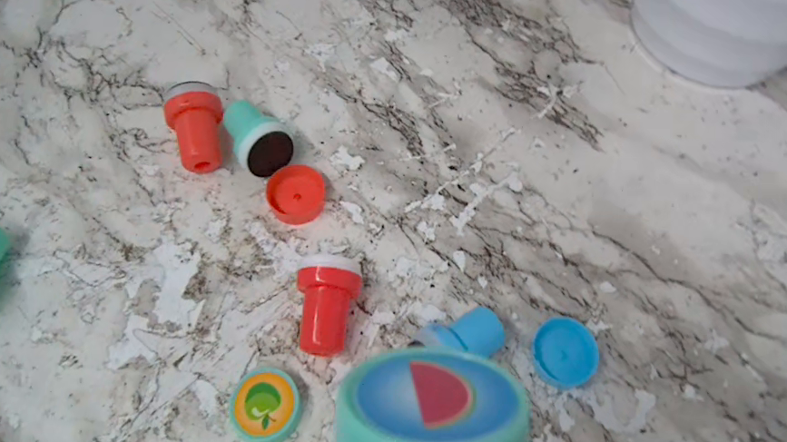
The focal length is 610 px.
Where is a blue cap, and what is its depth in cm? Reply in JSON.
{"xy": [564, 346], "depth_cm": 25.1}
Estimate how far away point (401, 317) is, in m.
0.256
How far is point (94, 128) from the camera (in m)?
0.299
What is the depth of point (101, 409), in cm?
23.0
